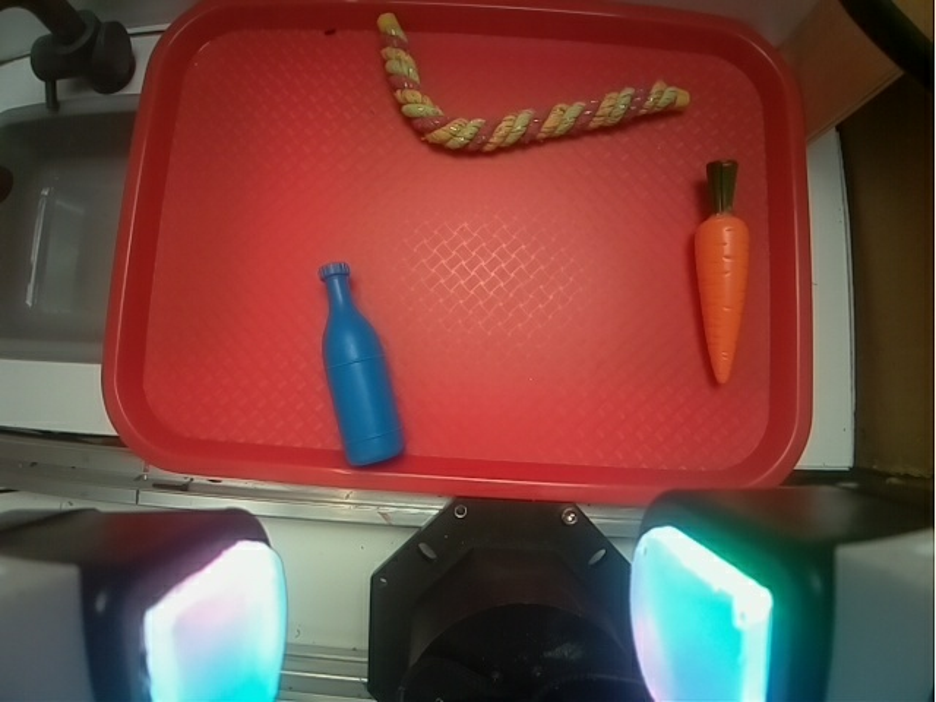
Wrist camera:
1. If something is placed just left of the blue bottle at (360, 379) in the picture, is it on the side of the blue bottle at (360, 379) that faces the toy carrot?
no
2. Panning which way, right or left, would bring the toy carrot through the centre of the view before it exits?
right
